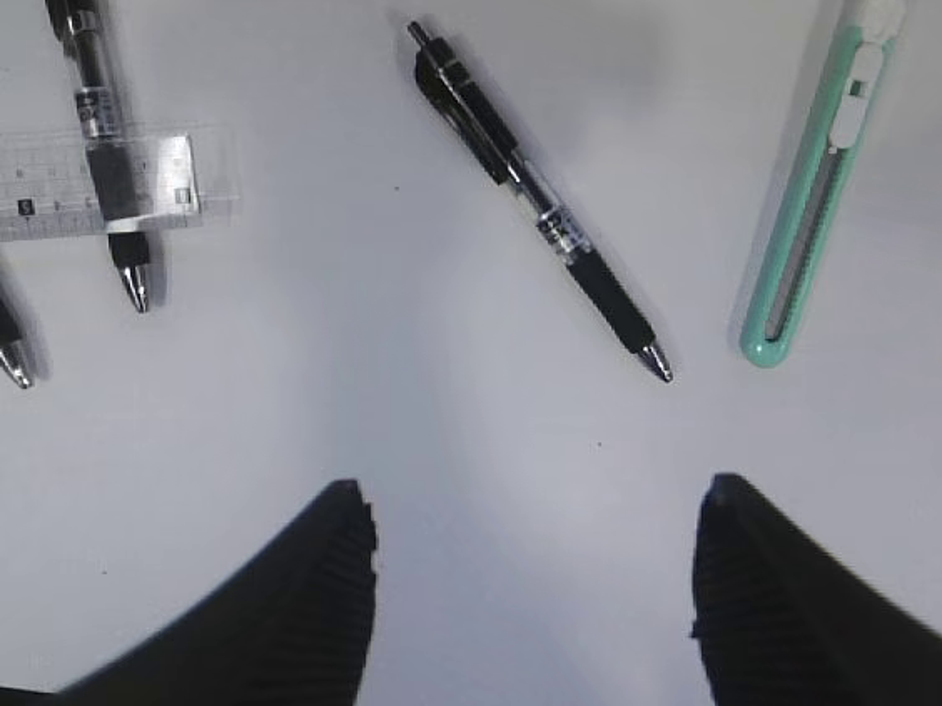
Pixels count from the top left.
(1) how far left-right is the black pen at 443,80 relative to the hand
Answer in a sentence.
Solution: The horizontal offset in the image from the tool tip to the black pen at 443,80 is 24 millimeters to the left.
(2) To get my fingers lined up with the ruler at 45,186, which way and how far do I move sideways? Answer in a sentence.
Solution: Lining my fingers up with the ruler at 45,186 takes a sideways move of 153 millimeters to the left.
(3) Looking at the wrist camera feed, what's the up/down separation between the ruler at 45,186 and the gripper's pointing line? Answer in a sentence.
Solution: In the tool frame, the up-or-down offset from the tool line to the ruler at 45,186 is 5 millimeters up.
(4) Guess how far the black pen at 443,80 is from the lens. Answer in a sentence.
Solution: The depth of the black pen at 443,80 is 265 millimeters.
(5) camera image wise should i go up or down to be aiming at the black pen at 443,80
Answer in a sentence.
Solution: From the wrist cam's viewpoint, getting the tool on the black pen at 443,80 means going up.
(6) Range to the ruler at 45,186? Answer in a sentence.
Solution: The picture puts the ruler at 45,186 at a depth of 267 millimeters.
